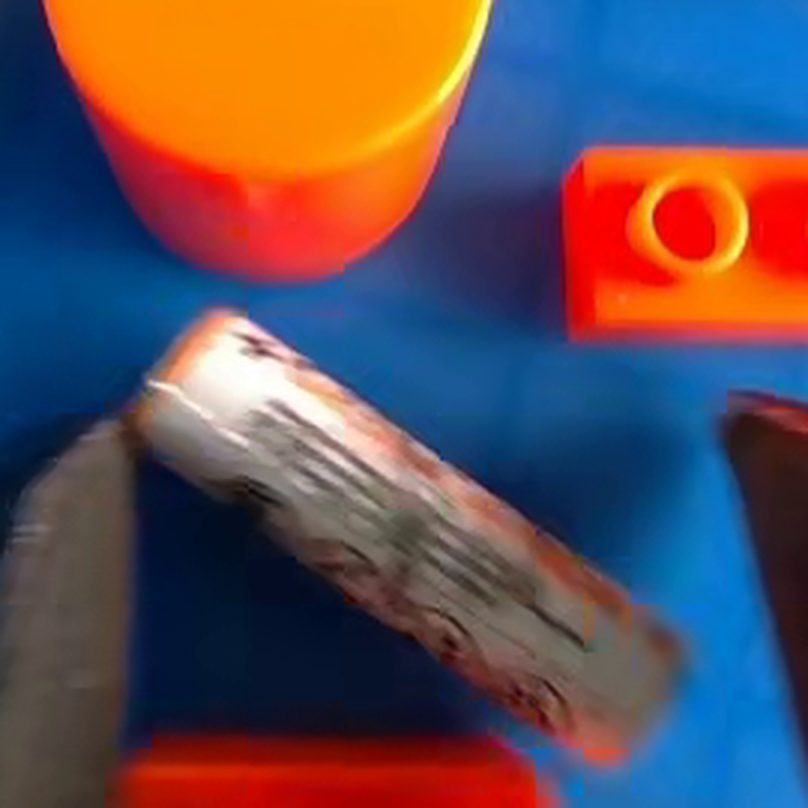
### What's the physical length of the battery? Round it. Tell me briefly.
About 5 cm.

